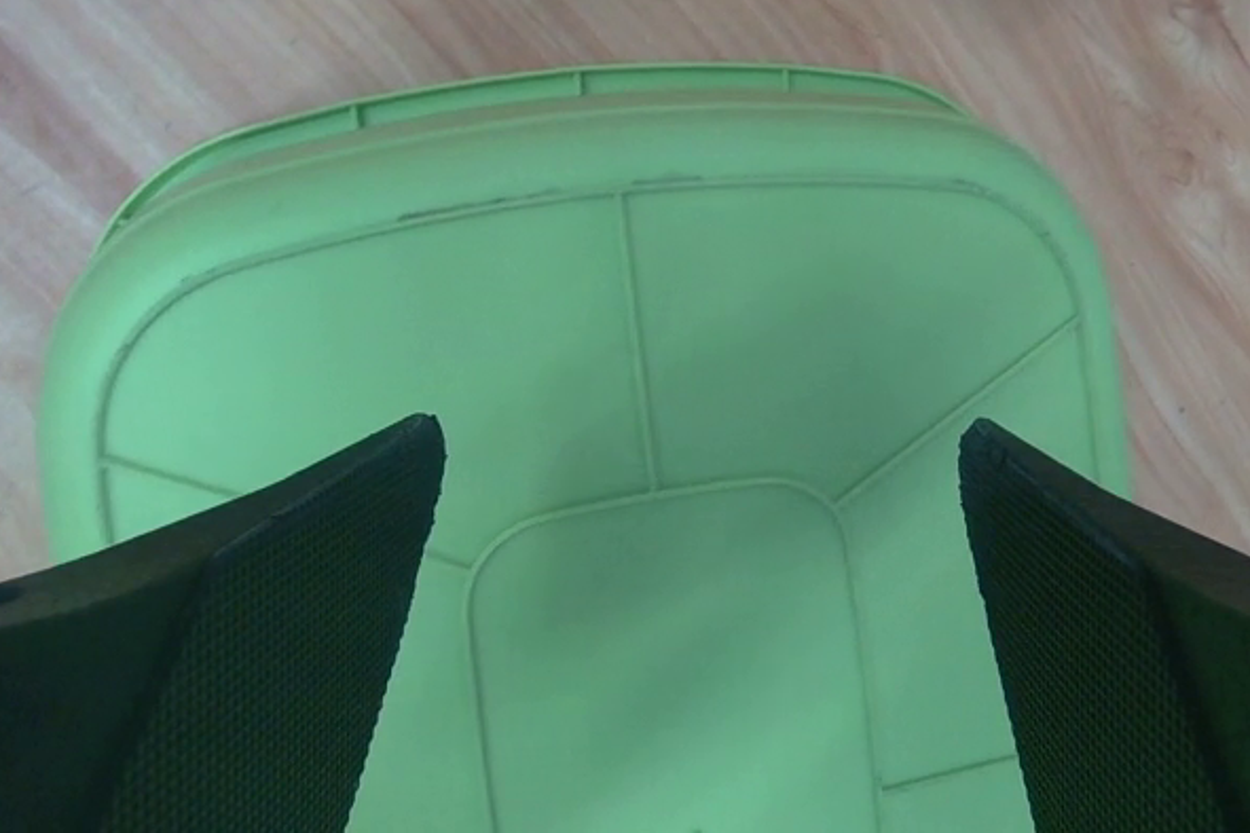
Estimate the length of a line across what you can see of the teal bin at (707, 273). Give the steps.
Actual span ~ 22.7 cm
Edges: (41, 449), (1122, 449)
Apparent span = 1122 - 41 = 1081 px
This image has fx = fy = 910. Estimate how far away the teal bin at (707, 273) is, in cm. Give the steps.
Depth = focal length * actual span / apparent span = 910 * 22.7 / 1081 = 19.1 cm
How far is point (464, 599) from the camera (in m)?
0.19
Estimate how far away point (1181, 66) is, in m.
0.30
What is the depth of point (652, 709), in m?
0.20
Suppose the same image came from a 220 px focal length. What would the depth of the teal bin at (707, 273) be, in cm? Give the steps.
Depth = focal length * actual span / apparent span = 220 * 22.7 / 1081 = 4.6 cm
